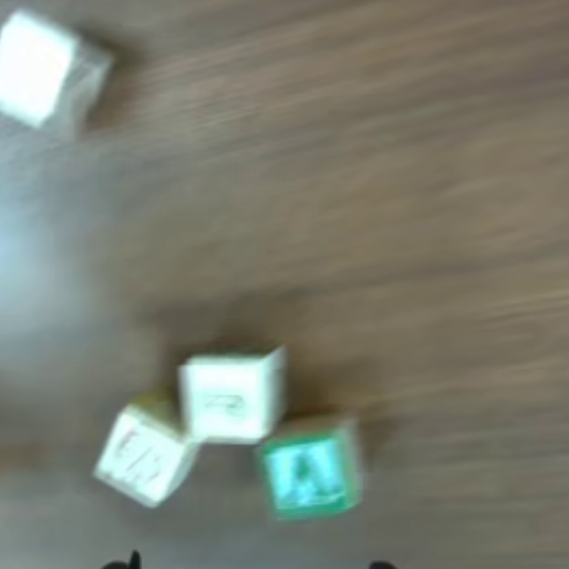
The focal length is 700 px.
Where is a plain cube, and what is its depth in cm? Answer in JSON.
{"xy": [147, 454], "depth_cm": 26.7}
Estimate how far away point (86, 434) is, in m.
0.307
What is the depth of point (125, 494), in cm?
30.7
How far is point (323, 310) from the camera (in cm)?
27.1
